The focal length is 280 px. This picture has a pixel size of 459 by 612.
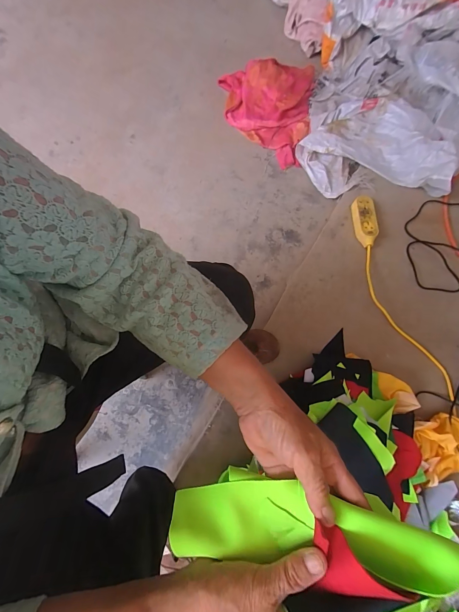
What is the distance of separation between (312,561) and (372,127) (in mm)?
1177

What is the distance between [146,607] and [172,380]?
0.584 metres

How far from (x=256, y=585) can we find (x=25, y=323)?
0.291 m

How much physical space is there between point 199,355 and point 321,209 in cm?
86.9

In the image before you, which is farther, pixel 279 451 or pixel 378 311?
pixel 378 311

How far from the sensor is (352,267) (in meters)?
0.817

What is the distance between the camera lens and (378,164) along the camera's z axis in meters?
0.926

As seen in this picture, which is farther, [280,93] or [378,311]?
[280,93]

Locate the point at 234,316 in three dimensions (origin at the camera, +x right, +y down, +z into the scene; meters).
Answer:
(0.006, 0.012, 0.309)

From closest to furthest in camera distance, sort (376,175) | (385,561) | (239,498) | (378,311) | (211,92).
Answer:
(385,561) < (239,498) < (378,311) < (376,175) < (211,92)

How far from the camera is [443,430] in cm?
63.8

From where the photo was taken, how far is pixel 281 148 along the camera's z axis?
1014 millimetres

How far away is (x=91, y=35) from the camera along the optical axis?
106.9cm

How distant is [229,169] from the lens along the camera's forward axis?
1008 millimetres

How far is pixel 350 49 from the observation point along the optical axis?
1.056m

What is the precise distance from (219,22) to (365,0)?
56.9cm

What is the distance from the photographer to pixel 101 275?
0.853ft

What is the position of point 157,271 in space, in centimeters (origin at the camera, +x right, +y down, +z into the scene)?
(-7.3, -3.5, 28.2)

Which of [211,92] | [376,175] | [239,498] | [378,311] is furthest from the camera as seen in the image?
[211,92]

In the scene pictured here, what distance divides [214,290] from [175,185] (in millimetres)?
785

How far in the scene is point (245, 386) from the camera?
0.869ft

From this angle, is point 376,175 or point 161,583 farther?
point 376,175

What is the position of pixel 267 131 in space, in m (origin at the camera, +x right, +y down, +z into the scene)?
(0.140, -0.637, 1.014)
